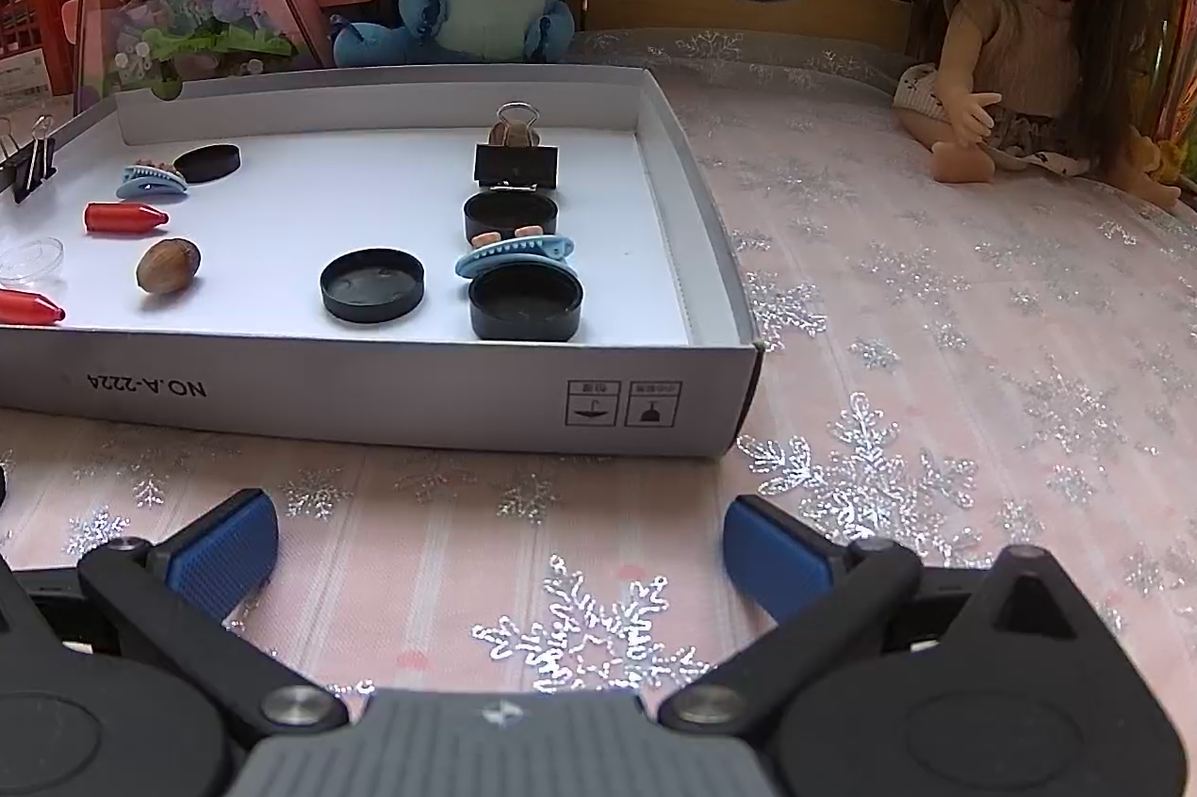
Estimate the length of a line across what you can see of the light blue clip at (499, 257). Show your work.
Actual span ≈ 3.8 cm
Edges: (457, 262), (572, 250)
Span in pixels = √((572 - 457)² + (262 - 250)²) = 116 px
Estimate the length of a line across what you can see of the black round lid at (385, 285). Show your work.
Actual span ≈ 3.4 cm
Edges: (320, 285), (423, 285)
Span in pixels = 423 - 320 = 103 px
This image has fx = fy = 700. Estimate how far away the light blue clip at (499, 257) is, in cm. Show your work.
Distance = focal length · actual span / span in pixels = 700 · 3.8 / 116 = 22.9 cm
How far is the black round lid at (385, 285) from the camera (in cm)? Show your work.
Distance = focal length · actual span / span in pixels = 700 · 3.4 / 103 = 23.1 cm
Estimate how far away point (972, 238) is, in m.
0.262
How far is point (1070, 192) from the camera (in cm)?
30.8
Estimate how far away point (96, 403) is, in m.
0.172
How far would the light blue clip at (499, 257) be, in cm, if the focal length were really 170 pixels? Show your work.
Distance = focal length · actual span / span in pixels = 170 · 3.8 / 116 = 5.6 cm
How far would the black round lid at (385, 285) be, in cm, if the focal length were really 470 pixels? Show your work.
Distance = focal length · actual span / span in pixels = 470 · 3.4 / 103 = 15.5 cm
